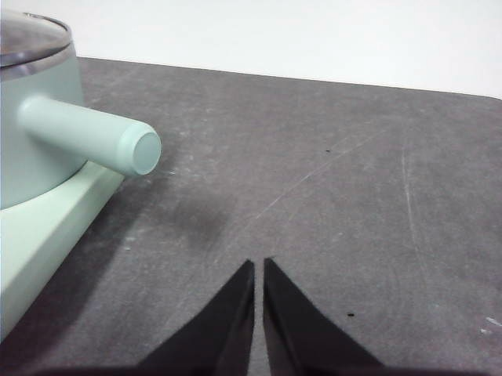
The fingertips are 11 cm off the tabletop.
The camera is 21 cm above the tabletop.
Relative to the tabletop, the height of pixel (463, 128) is 0 cm.
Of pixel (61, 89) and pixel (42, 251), pixel (61, 89) is higher.
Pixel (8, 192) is 7 cm above the tabletop.
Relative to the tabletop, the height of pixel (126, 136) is 12 cm.
